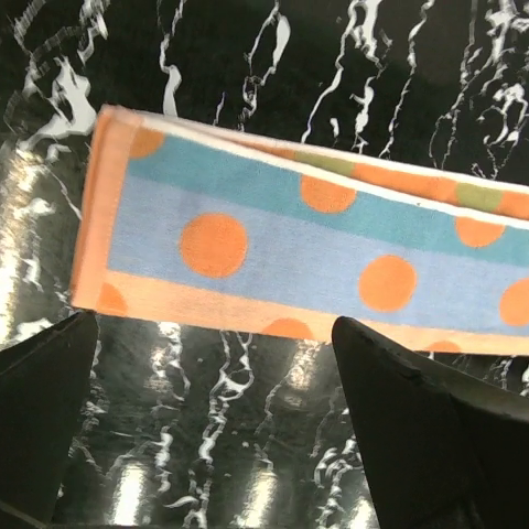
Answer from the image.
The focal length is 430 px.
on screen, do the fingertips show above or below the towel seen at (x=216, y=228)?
Below.
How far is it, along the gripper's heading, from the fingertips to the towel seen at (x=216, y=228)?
11.3cm.
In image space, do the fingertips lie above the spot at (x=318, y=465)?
Yes.
